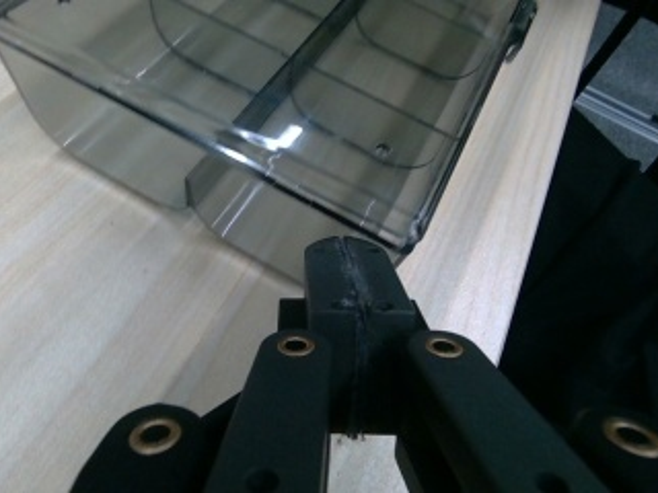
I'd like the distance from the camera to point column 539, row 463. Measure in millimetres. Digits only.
51
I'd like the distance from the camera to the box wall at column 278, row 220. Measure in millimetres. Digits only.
122
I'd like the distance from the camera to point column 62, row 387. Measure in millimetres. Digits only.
115
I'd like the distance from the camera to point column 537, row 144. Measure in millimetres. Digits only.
196
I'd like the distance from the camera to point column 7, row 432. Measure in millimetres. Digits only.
108
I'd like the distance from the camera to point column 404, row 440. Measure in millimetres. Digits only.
76
